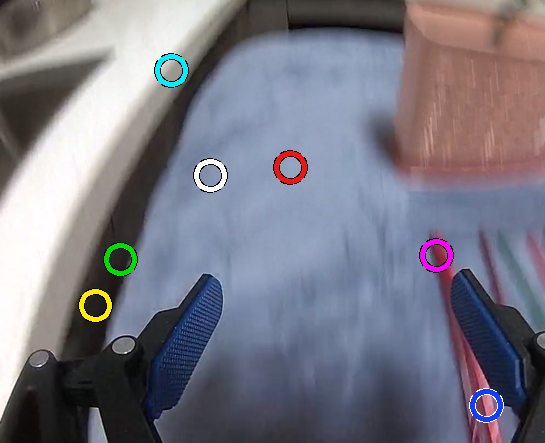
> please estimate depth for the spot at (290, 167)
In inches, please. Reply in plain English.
Around 12 inches.
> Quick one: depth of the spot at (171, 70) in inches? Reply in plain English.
The depth is 14 inches.
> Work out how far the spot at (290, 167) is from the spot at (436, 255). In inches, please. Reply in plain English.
6 inches or so.
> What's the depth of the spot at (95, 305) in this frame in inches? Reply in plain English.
That's 10 inches.
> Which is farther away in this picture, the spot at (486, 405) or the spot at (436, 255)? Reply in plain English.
I'd go with the spot at (436, 255).
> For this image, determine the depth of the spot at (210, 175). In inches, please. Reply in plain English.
The camera is 12 inches from the spot at (210, 175).
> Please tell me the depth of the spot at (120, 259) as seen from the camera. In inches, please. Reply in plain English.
The spot at (120, 259) sits about 12 inches away.
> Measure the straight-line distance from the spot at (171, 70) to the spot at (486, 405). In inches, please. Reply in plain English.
About 17 inches.
